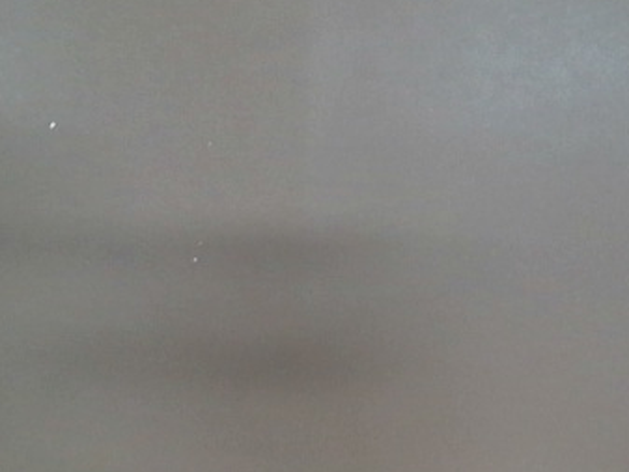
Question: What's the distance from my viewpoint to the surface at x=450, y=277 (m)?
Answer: I'd estimate 0.595 m.

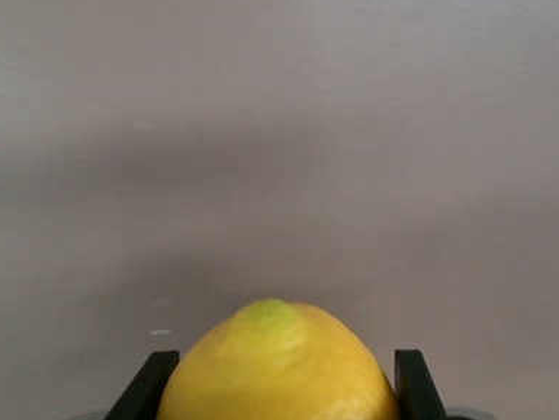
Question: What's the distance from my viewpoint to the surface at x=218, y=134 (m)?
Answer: I'd estimate 0.254 m.

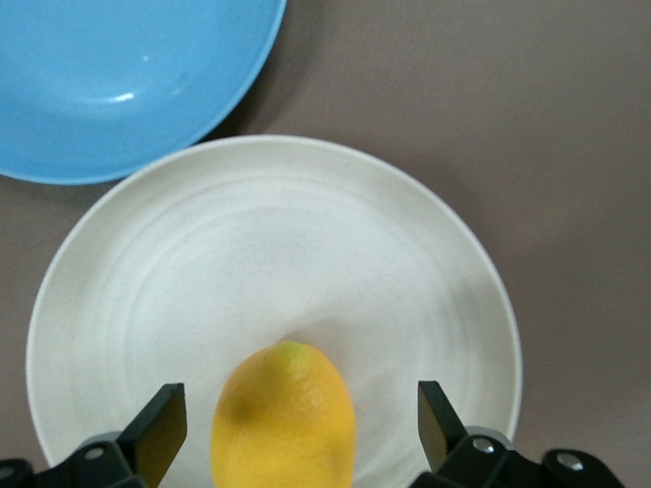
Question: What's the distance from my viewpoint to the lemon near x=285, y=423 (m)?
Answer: I'd estimate 0.153 m.

